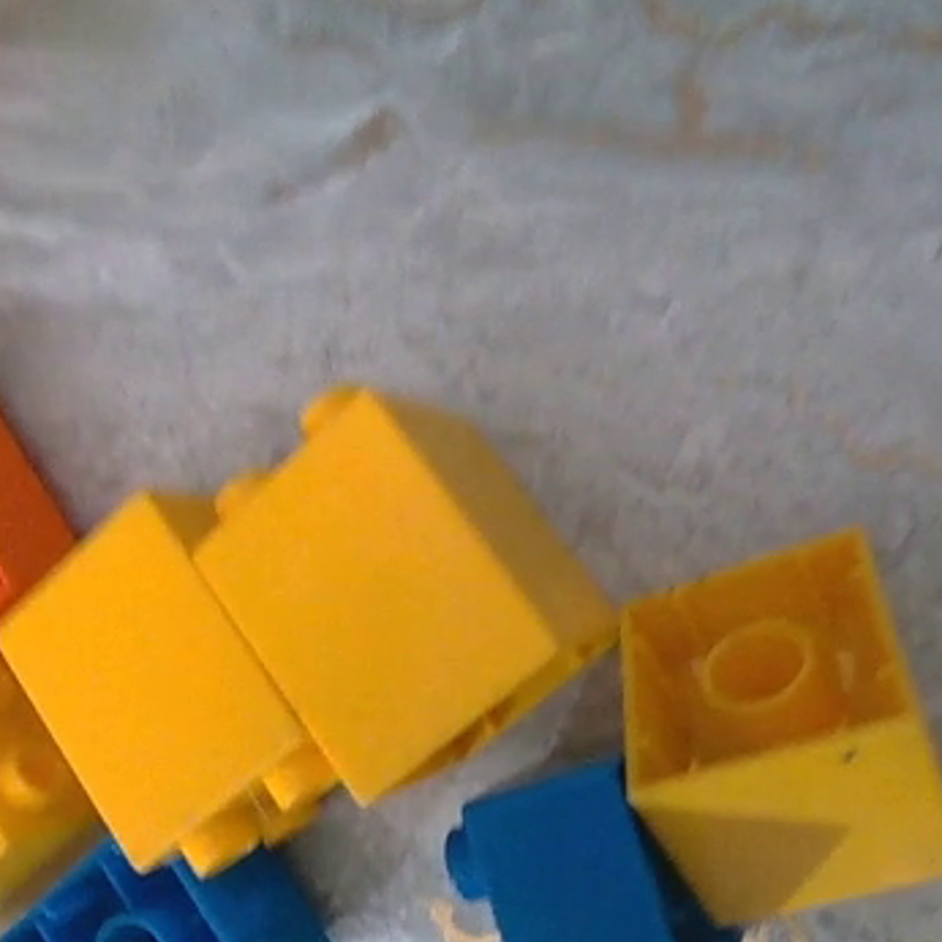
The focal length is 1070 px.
<question>If someone looks at a mirrored copy of this photo, which side, right or left, should they search for the yellow lego @ column 788, row 788?</question>
<answer>left</answer>
<question>Where should a robot be, left or right of the yellow lego @ column 788, row 788, to push it away from the side edge of the picture it's nearest?</question>
<answer>right</answer>
